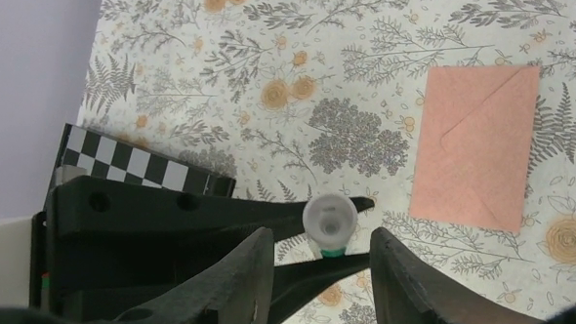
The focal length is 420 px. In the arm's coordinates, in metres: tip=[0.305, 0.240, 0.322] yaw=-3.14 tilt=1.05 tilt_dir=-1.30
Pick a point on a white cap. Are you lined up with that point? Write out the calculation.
White cap: pixel (329, 214)
Where the gripper would land if it went straight down: (456, 234)
Offset right in the picture ≈ 0.000 m
Offset up in the picture ≈ 0.009 m
Picture right, in the arm's axes = (cos(yaw), sin(yaw)) = (cos(-3.14), sin(-3.14)) = (-1.000, -0.002)
Picture up, in the arm's axes = (-sin(yaw), cos(yaw)) = (0.002, -1.000)
Move = offset right * picture right + offset up * picture up = 0.000 * (-1.000, -0.002) + 0.009 * (0.002, -1.000) = (0.000, -0.009) m
New position = tip + move = (0.305, 0.240) + (0.000, -0.009) = (0.305, 0.231) m
Length of the move = sqrt(0.000^2 + (-0.009)^2) = 0.009 m
Lined up (within 0.02 m)? 0.009 < 0.02, so yes
